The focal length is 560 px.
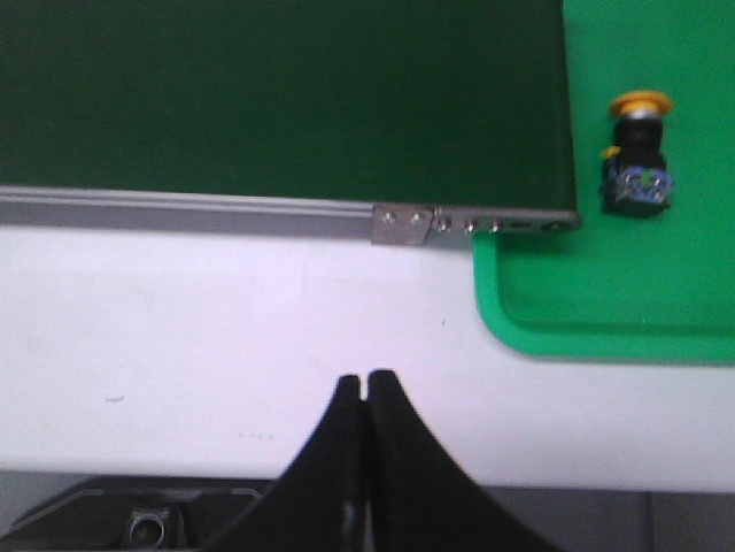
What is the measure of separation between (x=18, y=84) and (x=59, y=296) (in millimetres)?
125

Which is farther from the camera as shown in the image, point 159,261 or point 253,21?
point 159,261

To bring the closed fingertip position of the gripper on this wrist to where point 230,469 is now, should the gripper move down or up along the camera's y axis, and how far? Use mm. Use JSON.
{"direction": "down", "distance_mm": 87}

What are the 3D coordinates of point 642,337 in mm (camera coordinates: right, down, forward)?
(158, 42, 322)

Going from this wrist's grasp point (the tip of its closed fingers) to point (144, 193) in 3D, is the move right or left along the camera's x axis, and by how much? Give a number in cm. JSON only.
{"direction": "left", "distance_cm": 11.9}

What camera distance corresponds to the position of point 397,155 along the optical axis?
31.0cm

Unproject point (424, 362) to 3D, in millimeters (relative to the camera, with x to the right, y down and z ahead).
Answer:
(37, 61, 345)

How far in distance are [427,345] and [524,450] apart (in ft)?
0.265

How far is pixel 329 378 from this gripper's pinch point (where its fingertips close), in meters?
0.230

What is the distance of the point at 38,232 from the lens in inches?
14.28

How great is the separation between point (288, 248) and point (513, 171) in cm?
14.7

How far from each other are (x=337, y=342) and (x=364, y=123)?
13.1cm

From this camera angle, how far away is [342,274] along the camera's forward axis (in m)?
0.360

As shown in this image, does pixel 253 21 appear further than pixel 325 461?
Yes

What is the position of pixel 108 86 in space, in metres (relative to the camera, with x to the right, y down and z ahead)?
(-0.141, -0.097, 0.315)

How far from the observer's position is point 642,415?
1.103ft

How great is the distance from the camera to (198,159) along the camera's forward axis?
1.003ft

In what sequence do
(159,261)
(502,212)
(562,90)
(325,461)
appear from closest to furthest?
1. (325,461)
2. (502,212)
3. (562,90)
4. (159,261)

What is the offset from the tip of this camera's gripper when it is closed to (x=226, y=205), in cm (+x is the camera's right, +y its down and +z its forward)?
(-7.7, -6.3, 19.0)

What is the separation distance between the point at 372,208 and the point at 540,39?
0.143m

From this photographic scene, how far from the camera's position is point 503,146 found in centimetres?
31.3

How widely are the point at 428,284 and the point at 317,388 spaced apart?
0.310 ft

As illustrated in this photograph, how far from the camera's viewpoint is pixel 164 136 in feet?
1.012

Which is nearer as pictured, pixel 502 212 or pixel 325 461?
pixel 325 461

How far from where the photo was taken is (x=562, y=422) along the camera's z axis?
0.335m

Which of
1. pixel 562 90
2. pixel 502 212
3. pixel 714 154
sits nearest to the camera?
pixel 502 212

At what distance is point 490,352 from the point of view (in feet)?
1.135
